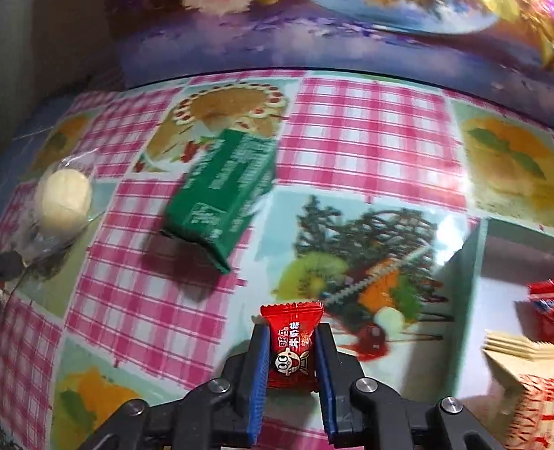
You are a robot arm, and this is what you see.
Between the spot at pixel (x=313, y=171) and the spot at pixel (x=361, y=42), the greater distance from the camera belongs to the spot at pixel (x=361, y=42).
The segment joining the spot at pixel (x=104, y=243) and the spot at pixel (x=361, y=42) has a length of 26.0 cm.
The depth at the spot at pixel (x=71, y=263) is 17.4 cm.
As for the spot at pixel (x=370, y=35) and the spot at pixel (x=365, y=294), the farther away is the spot at pixel (x=370, y=35).
Measured point to point, the spot at pixel (x=313, y=171) and the spot at pixel (x=71, y=263) are 19.0 cm apart.
The spot at pixel (x=357, y=205) is at a depth of 15.3 cm.
